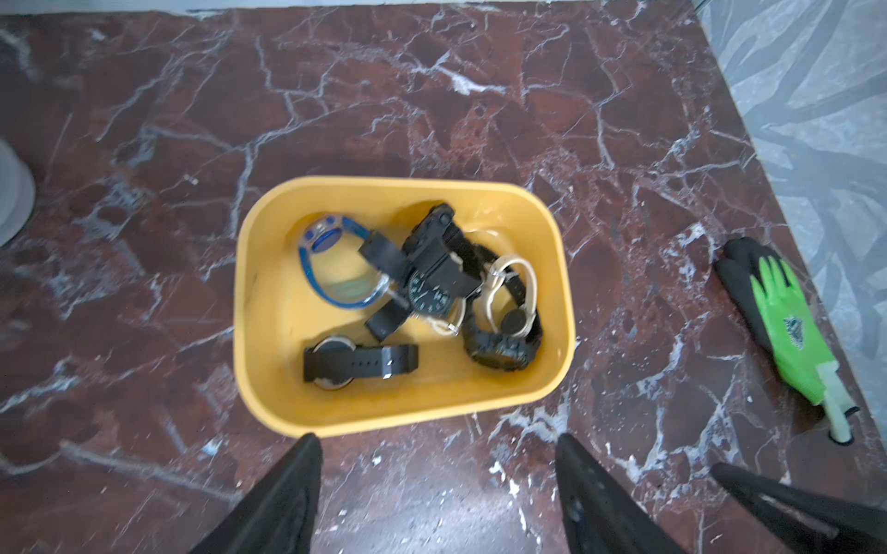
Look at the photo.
<question>How far does the camera sit from the black-strapped watch at <337, 362>? No need to be exact.</question>
<answer>0.24 m</answer>
<question>Exercise: find the lateral displacement from the fingertips to the storage box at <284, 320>. No need to be exact.</question>
<answer>0.13 m left</answer>
<question>Would you say the black-strapped watch at <337, 362> is left or right of the gripper?</question>
<answer>left</answer>
